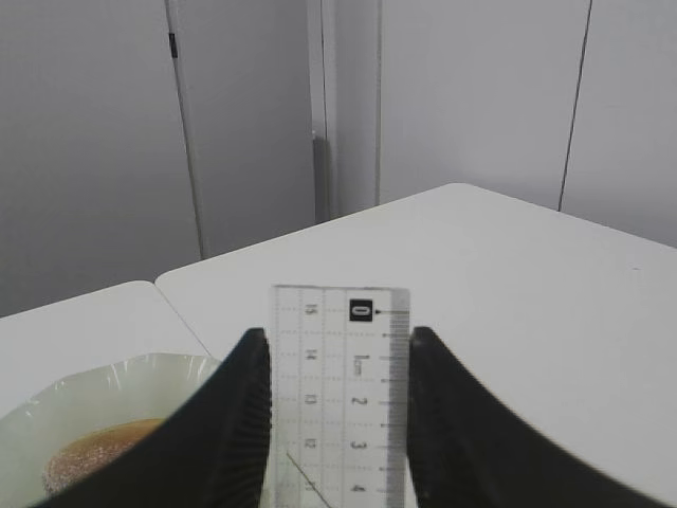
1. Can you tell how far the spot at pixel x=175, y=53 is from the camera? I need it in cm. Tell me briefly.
The depth of the spot at pixel x=175, y=53 is 104.2cm.
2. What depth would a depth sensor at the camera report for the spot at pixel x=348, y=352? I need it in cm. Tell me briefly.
In camera coordinates, the spot at pixel x=348, y=352 has a depth of 11.7cm.
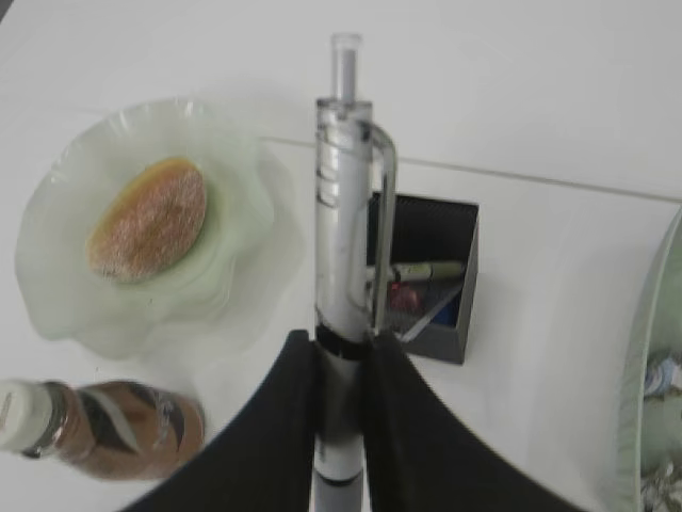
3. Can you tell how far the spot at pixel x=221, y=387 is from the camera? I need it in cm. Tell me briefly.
The depth of the spot at pixel x=221, y=387 is 40.1cm.
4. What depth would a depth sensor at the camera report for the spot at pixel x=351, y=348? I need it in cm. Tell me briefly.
In camera coordinates, the spot at pixel x=351, y=348 has a depth of 10.7cm.
